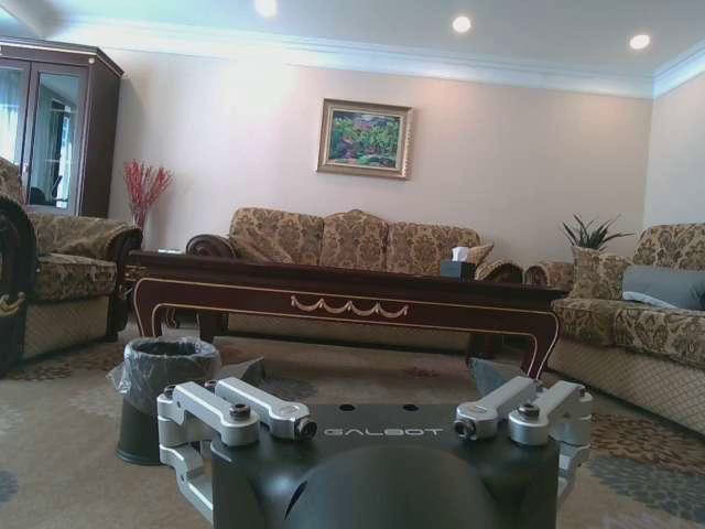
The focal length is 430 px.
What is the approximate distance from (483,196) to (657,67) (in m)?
1.873

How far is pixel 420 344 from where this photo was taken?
2.854 m

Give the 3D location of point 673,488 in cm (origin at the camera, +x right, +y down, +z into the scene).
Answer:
(85.9, 58.4, 112.6)

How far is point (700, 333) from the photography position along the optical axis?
4.767 feet

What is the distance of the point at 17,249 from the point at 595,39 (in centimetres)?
408.1

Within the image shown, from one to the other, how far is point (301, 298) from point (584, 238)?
9.854ft

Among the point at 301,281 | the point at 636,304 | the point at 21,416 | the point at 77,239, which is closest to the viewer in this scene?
the point at 21,416

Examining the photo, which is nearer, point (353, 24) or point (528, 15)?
point (528, 15)

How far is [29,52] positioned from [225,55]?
146.7cm

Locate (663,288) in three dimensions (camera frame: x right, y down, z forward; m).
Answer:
(1.508, 0.100, 2.035)

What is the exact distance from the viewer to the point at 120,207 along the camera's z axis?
372.6cm

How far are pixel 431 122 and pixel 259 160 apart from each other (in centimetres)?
154.6

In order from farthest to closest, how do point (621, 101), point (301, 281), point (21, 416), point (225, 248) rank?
1. point (621, 101)
2. point (225, 248)
3. point (301, 281)
4. point (21, 416)

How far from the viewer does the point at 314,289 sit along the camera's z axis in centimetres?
165.7

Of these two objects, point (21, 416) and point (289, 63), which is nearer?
point (21, 416)

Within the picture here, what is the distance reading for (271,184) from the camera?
3.768 m

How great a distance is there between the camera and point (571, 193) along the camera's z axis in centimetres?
381.3

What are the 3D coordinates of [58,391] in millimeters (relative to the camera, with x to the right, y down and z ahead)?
(-990, 428, 1468)

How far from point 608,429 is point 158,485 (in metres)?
1.523

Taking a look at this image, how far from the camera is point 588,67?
3.811 m

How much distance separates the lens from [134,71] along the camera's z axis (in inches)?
147.22

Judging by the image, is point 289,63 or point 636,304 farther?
point 289,63

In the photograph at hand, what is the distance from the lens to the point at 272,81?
377.0 cm
